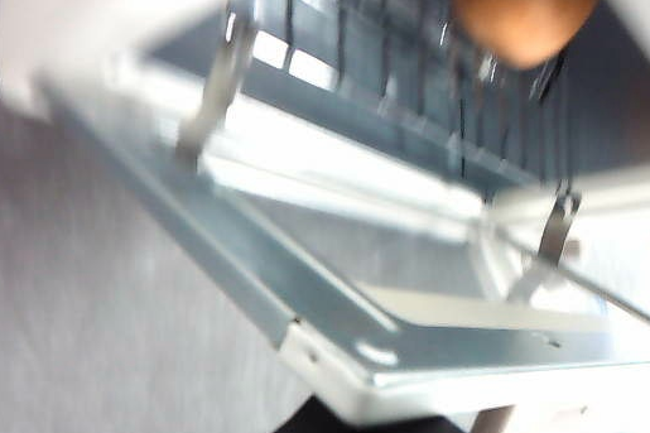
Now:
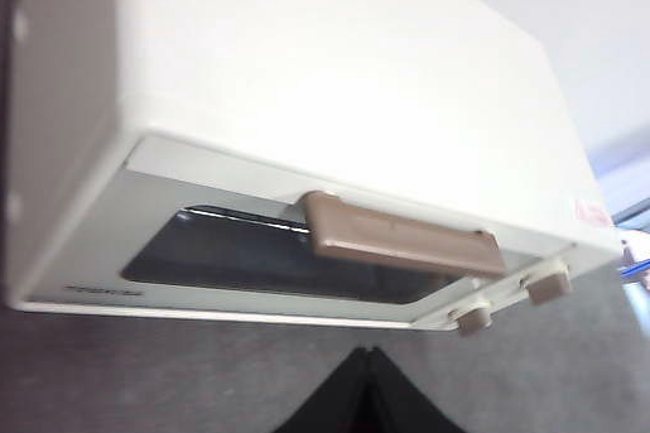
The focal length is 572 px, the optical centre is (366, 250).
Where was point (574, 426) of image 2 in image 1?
hidden
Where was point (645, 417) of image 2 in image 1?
hidden
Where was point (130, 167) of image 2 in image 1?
out of view
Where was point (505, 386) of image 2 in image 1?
hidden
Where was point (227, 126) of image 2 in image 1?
out of view
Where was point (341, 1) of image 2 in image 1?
out of view
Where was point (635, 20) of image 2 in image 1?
out of view
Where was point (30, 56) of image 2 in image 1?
out of view
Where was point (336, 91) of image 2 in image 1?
out of view
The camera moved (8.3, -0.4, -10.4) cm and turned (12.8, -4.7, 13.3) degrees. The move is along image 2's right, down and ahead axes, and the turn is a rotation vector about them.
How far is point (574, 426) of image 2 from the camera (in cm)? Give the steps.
Match in image 1: hidden, so can't triangulate
Depth by eye ≈ 65.4 cm
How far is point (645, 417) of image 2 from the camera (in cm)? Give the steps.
Match in image 1: hidden, so can't triangulate
Depth by eye ≈ 77.2 cm
